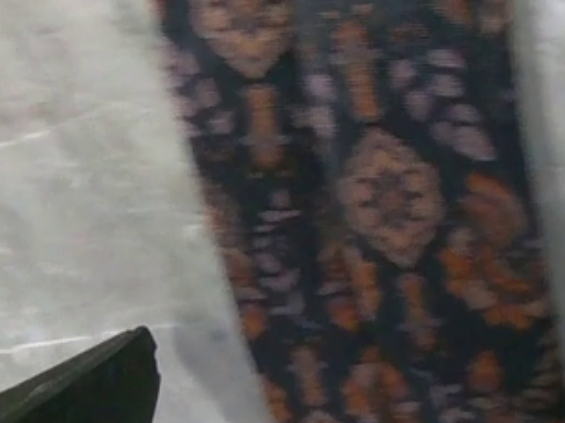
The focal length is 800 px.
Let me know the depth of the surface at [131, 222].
About 155 mm
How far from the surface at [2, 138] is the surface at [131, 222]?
About 26 mm
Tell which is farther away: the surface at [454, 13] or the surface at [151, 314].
The surface at [151, 314]
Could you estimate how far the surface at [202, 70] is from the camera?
About 135 mm
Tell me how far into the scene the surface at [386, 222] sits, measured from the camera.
About 137 mm
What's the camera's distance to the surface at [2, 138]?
About 152 mm
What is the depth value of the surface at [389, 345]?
About 149 mm
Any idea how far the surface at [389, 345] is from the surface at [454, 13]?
About 63 mm
